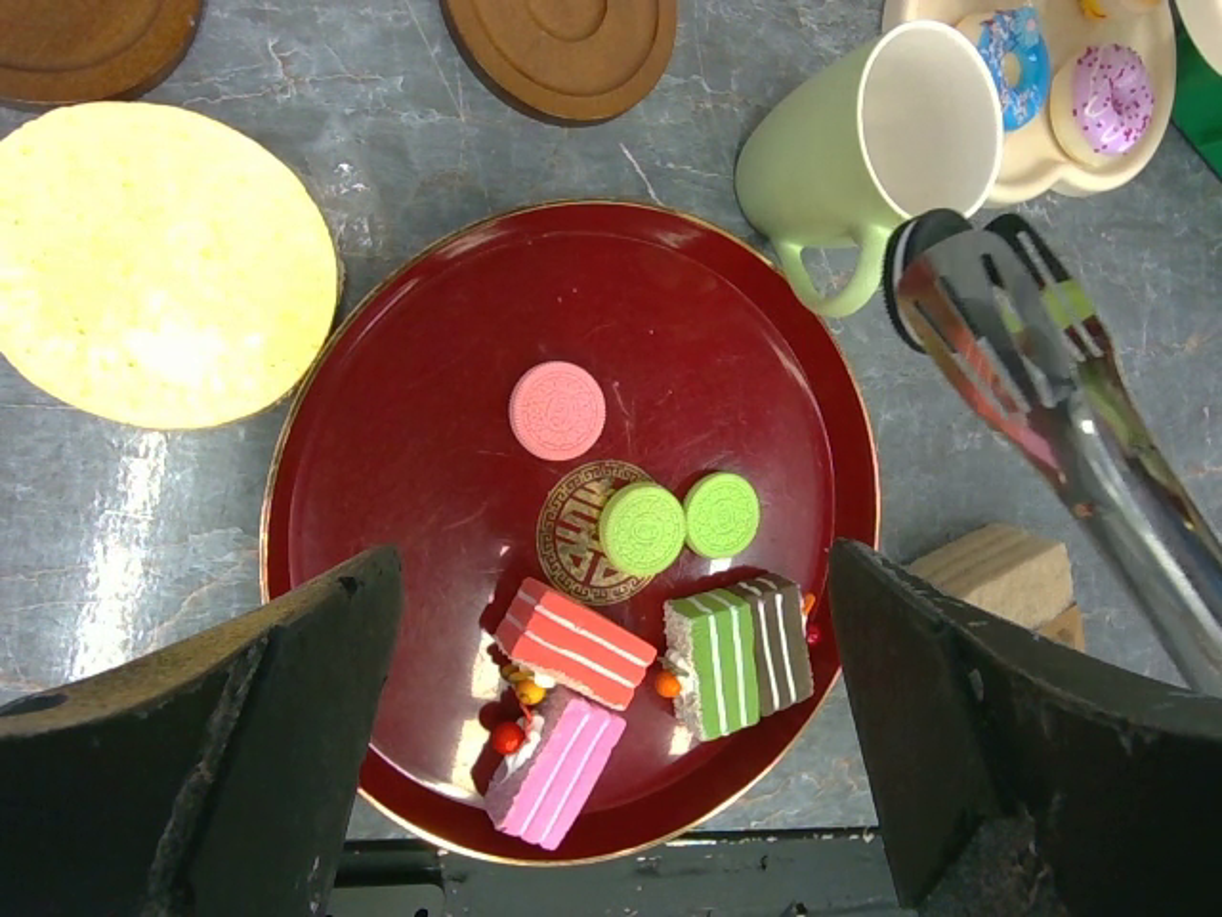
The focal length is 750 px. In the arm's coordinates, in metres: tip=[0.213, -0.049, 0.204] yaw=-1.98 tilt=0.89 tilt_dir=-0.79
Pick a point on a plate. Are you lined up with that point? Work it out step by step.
Plate: pixel (718, 373)
Where the gripper would land if lowered vertically: (427, 483)
Offset right in the picture ≈ 0.146 m
Offset up in the picture ≈ 0.051 m
Picture right, in the arm's axes = (cos(yaw), sin(yaw)) = (cos(-1.98), sin(-1.98)) = (-0.398, -0.917)
Picture up, in the arm's axes = (-sin(yaw), cos(yaw)) = (0.917, -0.398)
Move = offset right × picture right + offset up × picture up = 0.146 × (-0.398, -0.917) + 0.051 × (0.917, -0.398) = (-0.011, -0.154) m
Goal = tip + move = (0.213, -0.049) + (-0.011, -0.154) = (0.202, -0.203) m
Distance to move = √((-0.011)² + (-0.154)²) = 0.154 m
Lined up (within 0.02 m)? 0.154 ≥ 0.02, so no
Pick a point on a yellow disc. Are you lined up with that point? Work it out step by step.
Yellow disc: pixel (172, 268)
Where the gripper would land if lowered vertically: (427, 483)
Offset right in the picture ≈ -0.090 m
Offset up in the picture ≈ 0.077 m
Picture right, in the arm's axes = (cos(yaw), sin(yaw)) = (cos(-1.98), sin(-1.98)) = (-0.398, -0.917)
Picture up, in the arm's axes = (-sin(yaw), cos(yaw)) = (0.917, -0.398)
Move = offset right × picture right + offset up × picture up = -0.090 × (-0.398, -0.917) + 0.077 × (0.917, -0.398) = (0.106, 0.052) m
Goal = tip + move = (0.213, -0.049) + (0.106, 0.052) = (0.319, 0.003) m
Distance to move = √(0.106² + 0.052²) = 0.118 m
Lined up (within 0.02 m)? 0.118 ≥ 0.02, so no
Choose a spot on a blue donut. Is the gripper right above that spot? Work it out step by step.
Blue donut: pixel (1012, 29)
Where the gripper would land if lowered vertically: (427, 483)
Offset right in the picture ≈ 0.309 m
Offset up in the picture ≈ 0.241 m
Picture right, in the arm's axes = (cos(yaw), sin(yaw)) = (cos(-1.98), sin(-1.98)) = (-0.398, -0.917)
Picture up, in the arm's axes = (-sin(yaw), cos(yaw)) = (0.917, -0.398)
Move = offset right × picture right + offset up × picture up = 0.309 × (-0.398, -0.917) + 0.241 × (0.917, -0.398) = (0.098, -0.379) m
Goal = tip + move = (0.213, -0.049) + (0.098, -0.379) = (0.311, -0.428) m
Distance to move = √(0.098² + (-0.379)²) = 0.391 m
Lined up (within 0.02 m)? 0.391 ≥ 0.02, so no
